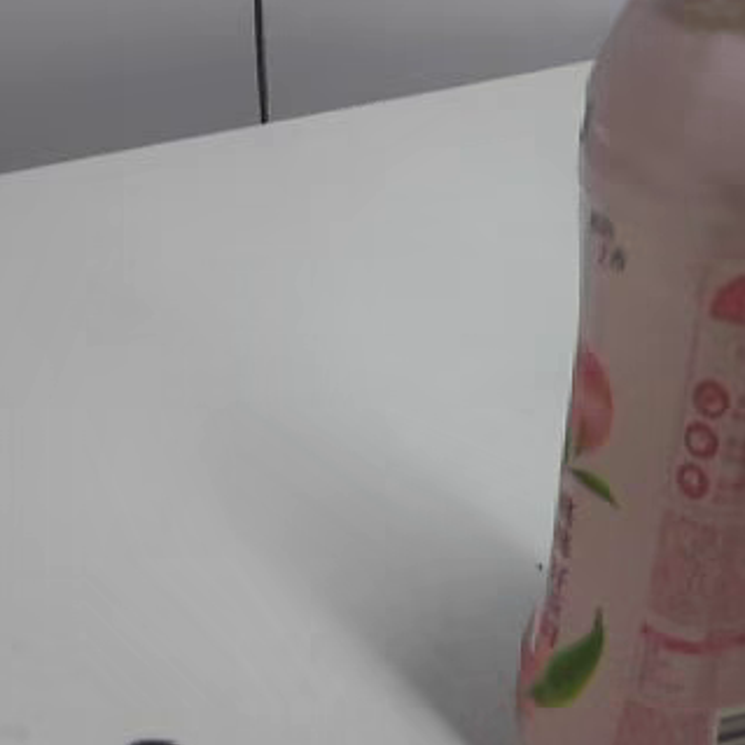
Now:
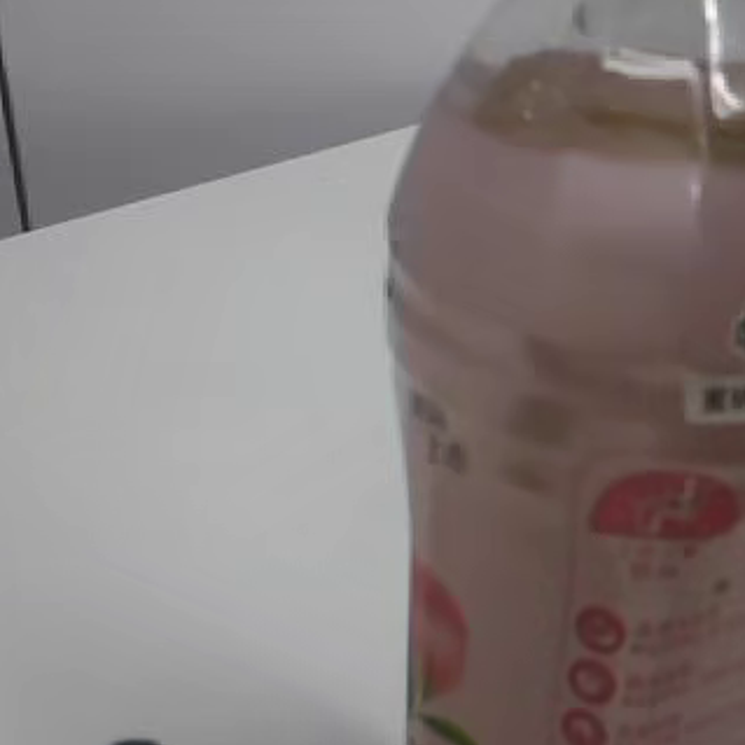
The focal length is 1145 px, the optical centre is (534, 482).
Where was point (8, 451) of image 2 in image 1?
[247, 299]
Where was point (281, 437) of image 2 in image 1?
[471, 311]
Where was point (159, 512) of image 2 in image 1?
[366, 360]
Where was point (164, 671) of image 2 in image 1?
[363, 479]
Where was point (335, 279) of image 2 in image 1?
[530, 182]
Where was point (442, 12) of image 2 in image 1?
out of view
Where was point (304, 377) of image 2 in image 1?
[495, 263]
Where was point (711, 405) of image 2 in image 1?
out of view
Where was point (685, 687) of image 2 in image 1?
out of view
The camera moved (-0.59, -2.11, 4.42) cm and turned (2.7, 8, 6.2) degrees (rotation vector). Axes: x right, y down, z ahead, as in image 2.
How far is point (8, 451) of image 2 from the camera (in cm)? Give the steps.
In image 1: (247, 299)
Lens distortion: small
Corrected for the turn = (247, 299) rotated by (-2.7, -8, -6.2) degrees = (56, 389)
Shift in y = 389 - 451 = -62 px
Pixels from centre = 389 - 482 = -93 px
Depth = (focal length · move down - pixels from centre · move ahead) / shift = (1145 · (-2.11) - (-93) · 4.42) / (-62) = (-2415.95 - (-411.06)) / (-62) = -2004.89 / (-62) = 32.3 cm
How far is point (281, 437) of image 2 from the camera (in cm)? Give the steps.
In image 1: (471, 311)
Lens distortion: small
Corrected for the turn = (471, 311) rotated by (-2.7, -8, -6.2) degrees = (294, 380)
Shift in y = 380 - 437 = -57 px
Pixels from centre = 380 - 482 = -102 px
Depth = (focal length · move down - pixels from centre · move ahead) / shift = (1145 · (-2.11) - (-102) · 4.42) / (-57) = (-2415.95 - (-450.84)) / (-57) = -1965.11 / (-57) = 34.5 cm
